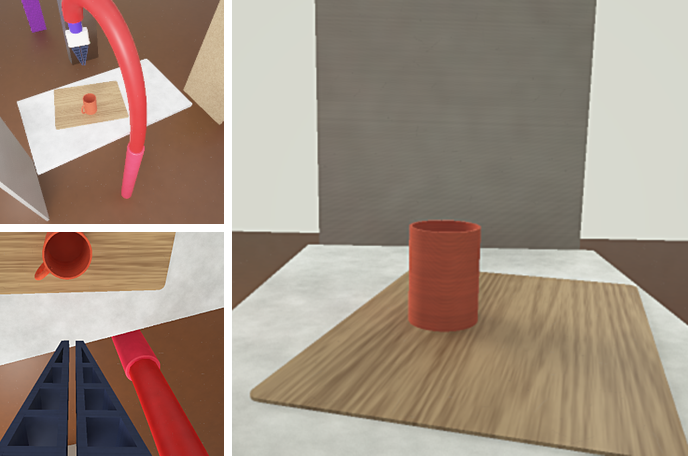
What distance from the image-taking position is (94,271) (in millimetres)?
469

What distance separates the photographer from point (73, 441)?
2072mm

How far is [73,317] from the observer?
0.521 meters

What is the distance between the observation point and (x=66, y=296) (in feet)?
1.600

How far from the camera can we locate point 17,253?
1.350 feet

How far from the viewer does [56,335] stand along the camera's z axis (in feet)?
1.766

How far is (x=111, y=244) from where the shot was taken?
0.446 meters
